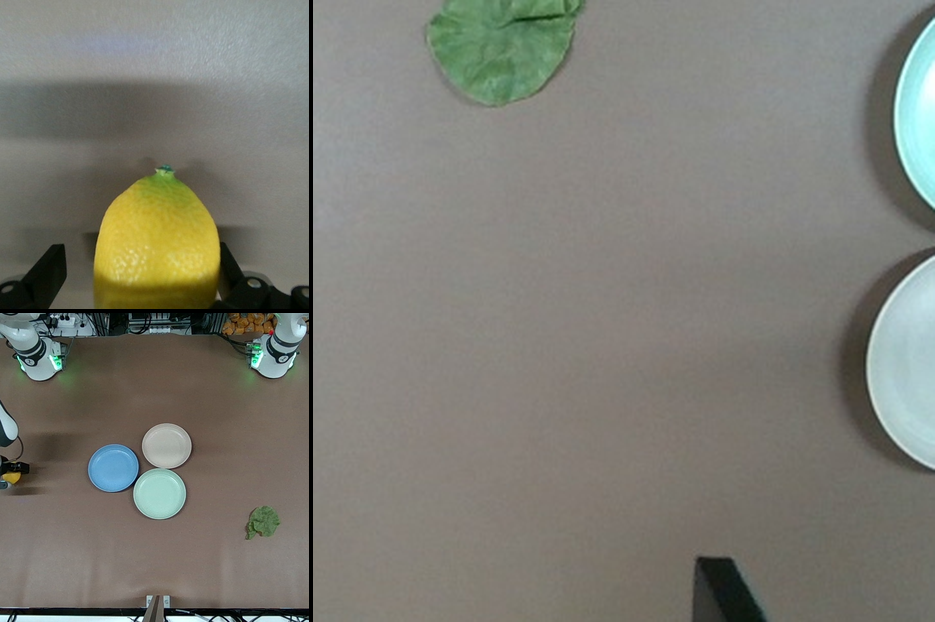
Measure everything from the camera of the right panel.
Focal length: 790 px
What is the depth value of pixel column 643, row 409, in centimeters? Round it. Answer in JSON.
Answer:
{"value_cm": 67}
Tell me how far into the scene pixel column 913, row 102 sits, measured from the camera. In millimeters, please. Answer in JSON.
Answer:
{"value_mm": 645}
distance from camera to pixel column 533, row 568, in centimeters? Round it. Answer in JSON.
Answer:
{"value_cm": 68}
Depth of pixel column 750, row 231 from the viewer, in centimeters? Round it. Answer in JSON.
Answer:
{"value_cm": 66}
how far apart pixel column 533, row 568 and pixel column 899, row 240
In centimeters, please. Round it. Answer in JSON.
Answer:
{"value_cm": 41}
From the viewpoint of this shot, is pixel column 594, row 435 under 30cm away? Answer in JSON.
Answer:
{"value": false}
